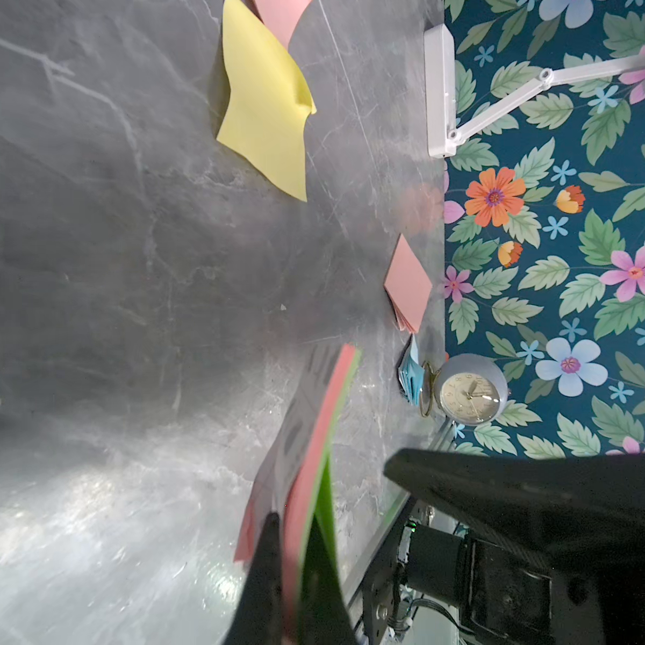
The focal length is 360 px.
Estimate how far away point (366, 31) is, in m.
0.323
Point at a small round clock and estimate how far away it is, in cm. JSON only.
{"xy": [470, 386], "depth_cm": 46.6}
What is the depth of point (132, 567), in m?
0.145
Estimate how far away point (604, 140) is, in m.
0.512
